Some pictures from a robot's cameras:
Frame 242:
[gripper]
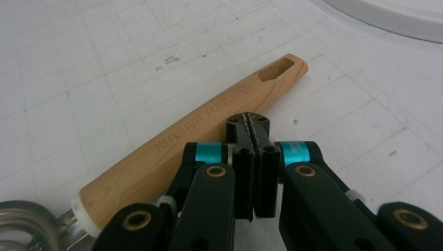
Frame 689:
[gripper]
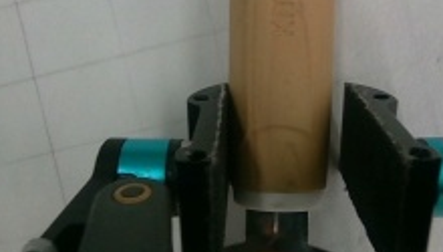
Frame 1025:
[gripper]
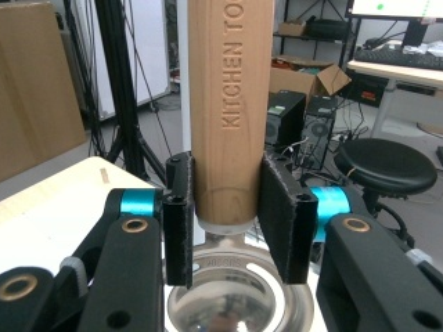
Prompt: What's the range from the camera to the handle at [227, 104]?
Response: ~9.1 cm

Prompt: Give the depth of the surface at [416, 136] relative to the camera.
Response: ~215.8 cm

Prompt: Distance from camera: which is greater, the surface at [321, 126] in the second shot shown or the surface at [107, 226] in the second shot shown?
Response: the surface at [321, 126] in the second shot shown

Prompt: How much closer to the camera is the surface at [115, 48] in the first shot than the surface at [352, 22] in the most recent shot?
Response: 230.9 cm

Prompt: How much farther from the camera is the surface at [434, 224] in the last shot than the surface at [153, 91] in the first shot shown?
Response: 132.2 cm

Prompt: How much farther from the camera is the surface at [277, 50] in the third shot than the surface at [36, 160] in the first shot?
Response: 288.5 cm

